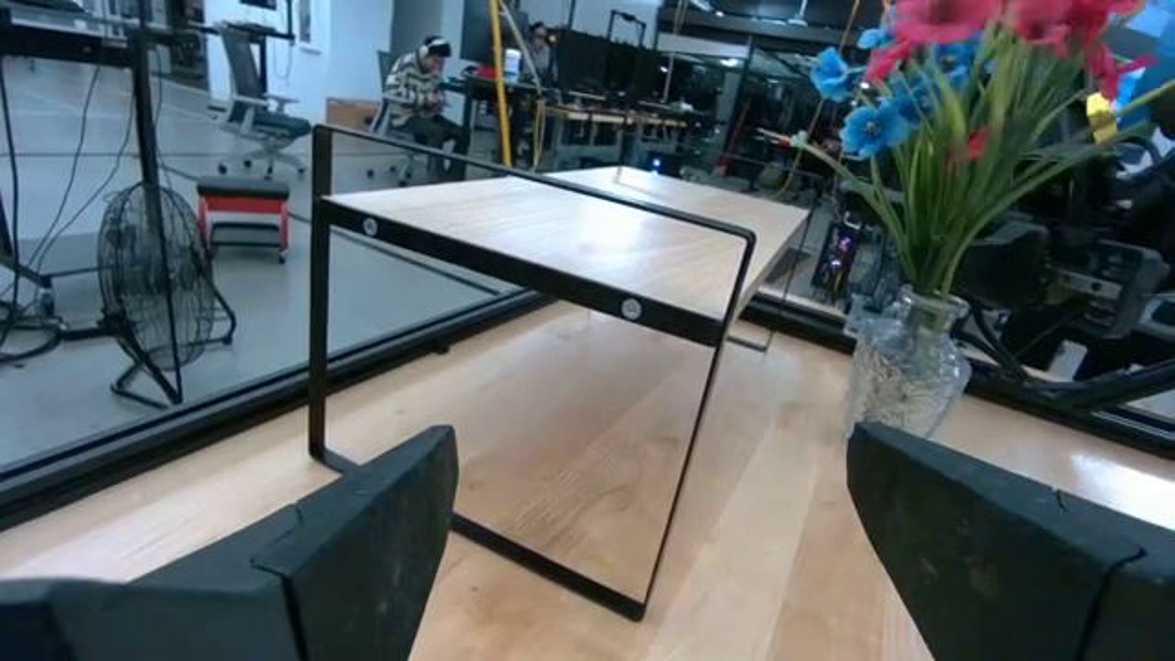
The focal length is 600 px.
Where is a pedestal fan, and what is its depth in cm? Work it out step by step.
Pixel: (160, 296)
Edge pixels: (102, 302), (213, 287)
Apparent span = sqrt((213 - 102)^2 + (302 - 287)^2) = 112 px
Real span ≈ 32.2 cm
Depth = focal length * real span / apparent span = 600 * 32.2 / 112 = 172.5 cm
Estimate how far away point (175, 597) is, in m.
0.045
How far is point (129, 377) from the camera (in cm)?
168.5
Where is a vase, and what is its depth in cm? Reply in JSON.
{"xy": [911, 368], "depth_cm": 40.3}
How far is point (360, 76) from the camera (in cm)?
465.7
